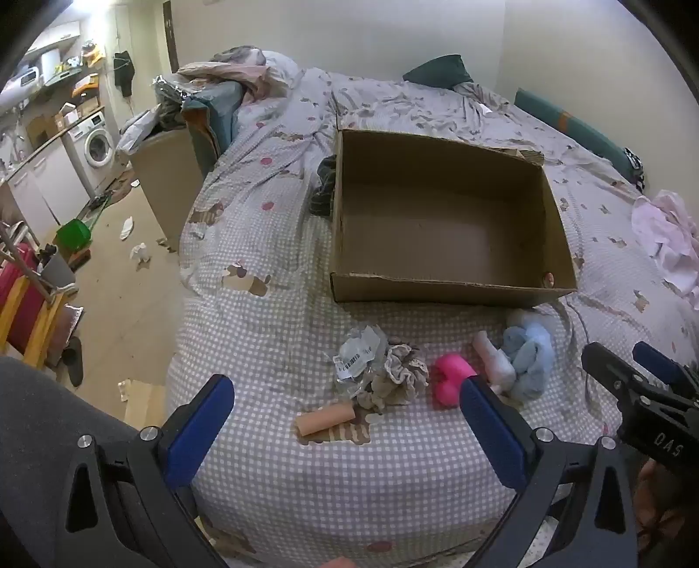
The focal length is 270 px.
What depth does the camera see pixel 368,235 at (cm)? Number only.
34.6
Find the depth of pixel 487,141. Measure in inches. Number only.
27.3
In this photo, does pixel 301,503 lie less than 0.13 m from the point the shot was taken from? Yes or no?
no
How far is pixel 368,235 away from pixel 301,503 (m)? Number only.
0.312
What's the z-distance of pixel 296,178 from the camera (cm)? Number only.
48.0
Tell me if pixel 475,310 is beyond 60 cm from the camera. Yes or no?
no
